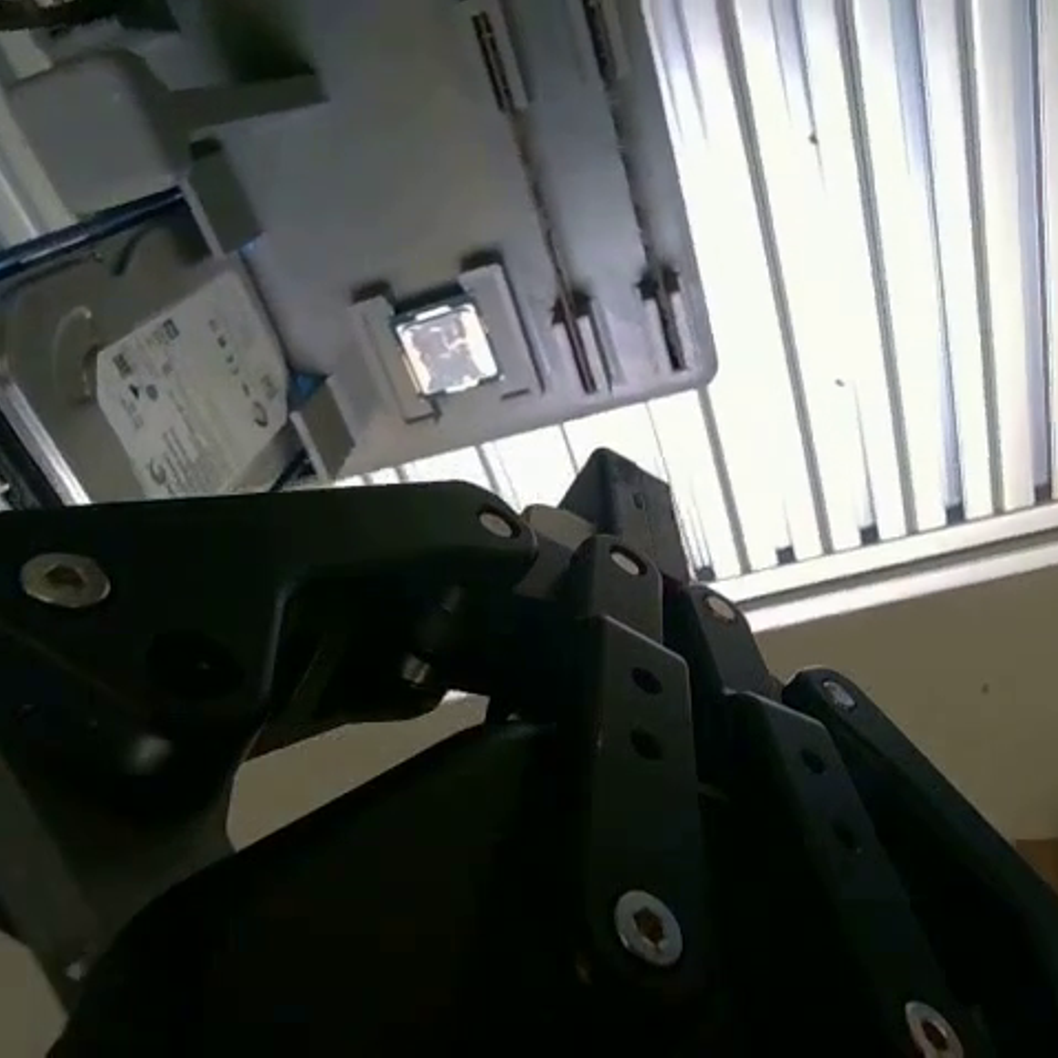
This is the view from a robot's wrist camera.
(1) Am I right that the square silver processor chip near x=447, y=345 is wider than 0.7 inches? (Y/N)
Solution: Y
